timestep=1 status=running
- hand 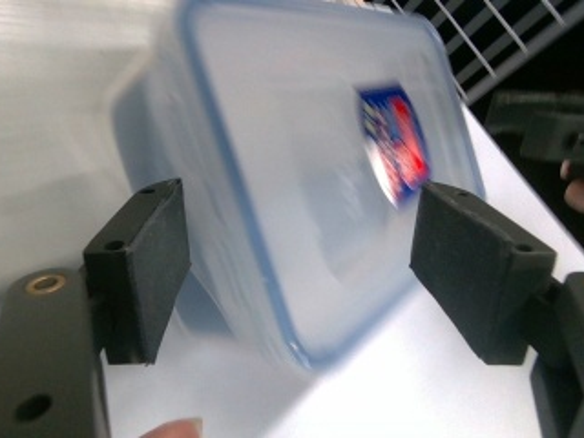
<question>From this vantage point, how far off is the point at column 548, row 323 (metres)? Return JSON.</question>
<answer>{"estimate_m": 0.077}</answer>
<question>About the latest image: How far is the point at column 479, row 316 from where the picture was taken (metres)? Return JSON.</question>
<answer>{"estimate_m": 0.087}</answer>
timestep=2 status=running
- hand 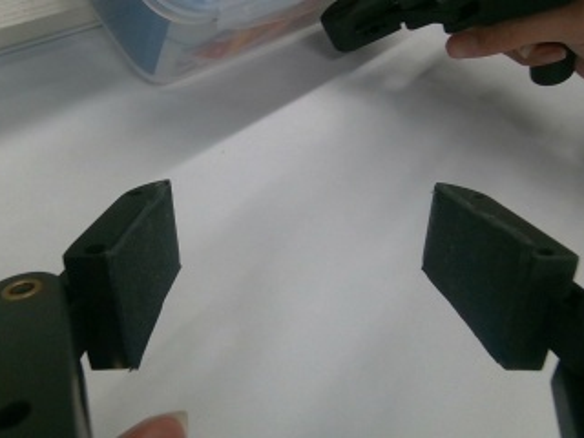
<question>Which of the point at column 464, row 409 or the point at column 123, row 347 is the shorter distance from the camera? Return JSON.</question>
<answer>{"estimate": "point at column 123, row 347"}</answer>
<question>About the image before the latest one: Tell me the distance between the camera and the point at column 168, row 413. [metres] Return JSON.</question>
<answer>{"estimate_m": 0.145}</answer>
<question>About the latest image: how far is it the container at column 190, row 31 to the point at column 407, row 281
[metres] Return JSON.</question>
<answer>{"estimate_m": 0.158}</answer>
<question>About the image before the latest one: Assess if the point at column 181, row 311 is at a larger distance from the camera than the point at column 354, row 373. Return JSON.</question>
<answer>{"estimate": false}</answer>
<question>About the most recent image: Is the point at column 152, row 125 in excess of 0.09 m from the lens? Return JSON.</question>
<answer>{"estimate": true}</answer>
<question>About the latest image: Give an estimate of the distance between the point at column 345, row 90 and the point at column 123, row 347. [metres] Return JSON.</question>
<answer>{"estimate_m": 0.215}</answer>
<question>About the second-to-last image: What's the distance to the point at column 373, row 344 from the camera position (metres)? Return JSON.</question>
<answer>{"estimate_m": 0.225}</answer>
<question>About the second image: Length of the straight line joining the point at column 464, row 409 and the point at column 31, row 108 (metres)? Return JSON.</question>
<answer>{"estimate_m": 0.234}</answer>
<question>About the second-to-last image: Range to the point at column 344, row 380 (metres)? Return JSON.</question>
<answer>{"estimate_m": 0.200}</answer>
